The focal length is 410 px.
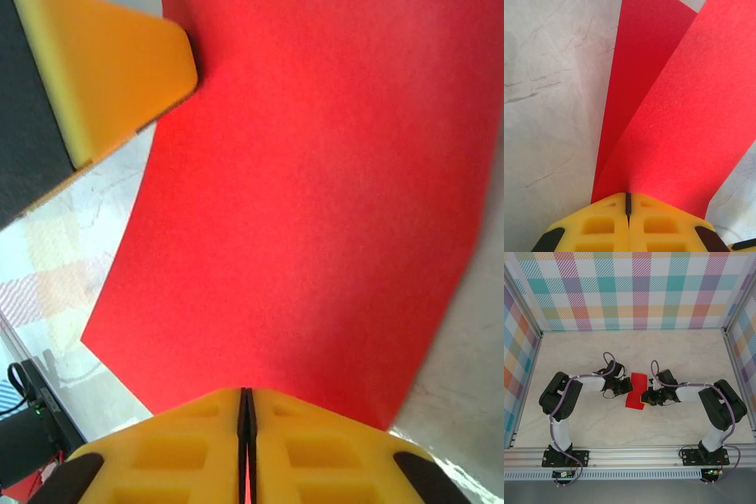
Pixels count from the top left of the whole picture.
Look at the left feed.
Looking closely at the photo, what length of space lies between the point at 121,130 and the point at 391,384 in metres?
0.079

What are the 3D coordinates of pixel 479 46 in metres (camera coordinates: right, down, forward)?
(0.032, -0.029, 0.059)

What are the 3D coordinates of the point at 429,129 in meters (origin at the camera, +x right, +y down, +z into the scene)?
(0.029, -0.020, 0.067)

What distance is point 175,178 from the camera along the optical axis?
0.126m

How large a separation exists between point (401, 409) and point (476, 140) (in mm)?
56

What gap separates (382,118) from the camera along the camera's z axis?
72 millimetres

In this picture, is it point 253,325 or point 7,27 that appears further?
point 253,325

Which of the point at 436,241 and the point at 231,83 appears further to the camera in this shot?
the point at 231,83

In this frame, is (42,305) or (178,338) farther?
(42,305)

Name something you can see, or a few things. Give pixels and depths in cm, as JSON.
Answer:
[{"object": "sheet", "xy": [329, 199], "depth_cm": 8.6}]

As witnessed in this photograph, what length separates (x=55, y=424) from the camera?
0.401m

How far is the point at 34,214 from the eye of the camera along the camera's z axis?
0.277 metres

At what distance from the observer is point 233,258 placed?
115 millimetres

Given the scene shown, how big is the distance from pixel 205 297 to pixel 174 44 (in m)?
0.073

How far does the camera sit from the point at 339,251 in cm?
8.7

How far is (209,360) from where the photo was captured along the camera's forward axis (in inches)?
5.54

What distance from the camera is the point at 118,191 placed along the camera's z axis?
0.163 m
